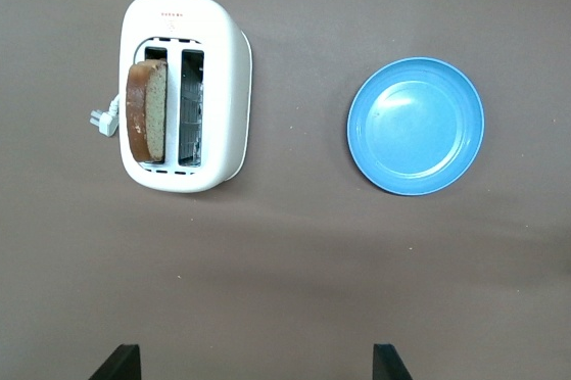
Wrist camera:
1. How much more forward travel do the fingers need to be level with the cream toaster, in mm?
292 millimetres
2. Tell me the up/down offset of the cream toaster relative to the end effector's line of sight in the wrist image. Answer in mm.
Up 155 millimetres
3. Which side would I find the cream toaster on relative to my fingers, left or right?
Left
